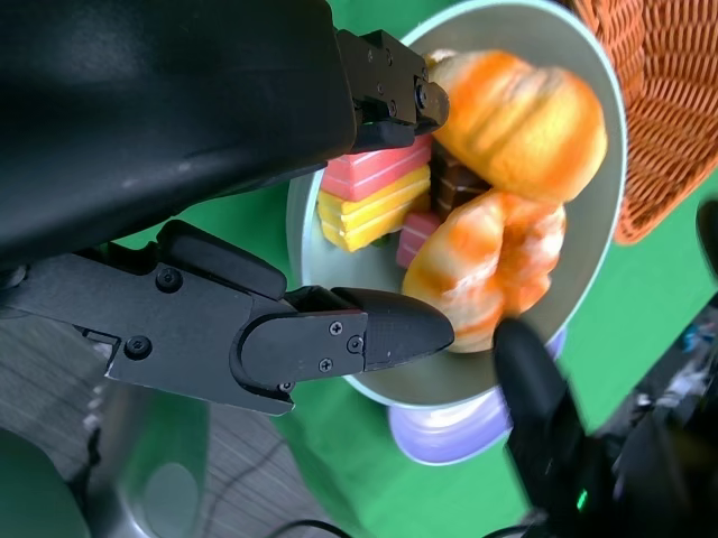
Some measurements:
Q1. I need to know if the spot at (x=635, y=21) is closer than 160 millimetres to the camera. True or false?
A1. False

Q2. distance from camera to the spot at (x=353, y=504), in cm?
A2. Around 37.9 centimetres

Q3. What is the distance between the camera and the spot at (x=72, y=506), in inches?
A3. Around 11.0 inches

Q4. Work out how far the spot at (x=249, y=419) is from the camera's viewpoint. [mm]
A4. Around 1140 millimetres

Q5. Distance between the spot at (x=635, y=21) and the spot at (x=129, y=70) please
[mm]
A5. Around 392 millimetres

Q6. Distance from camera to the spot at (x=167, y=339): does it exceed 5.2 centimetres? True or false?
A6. True

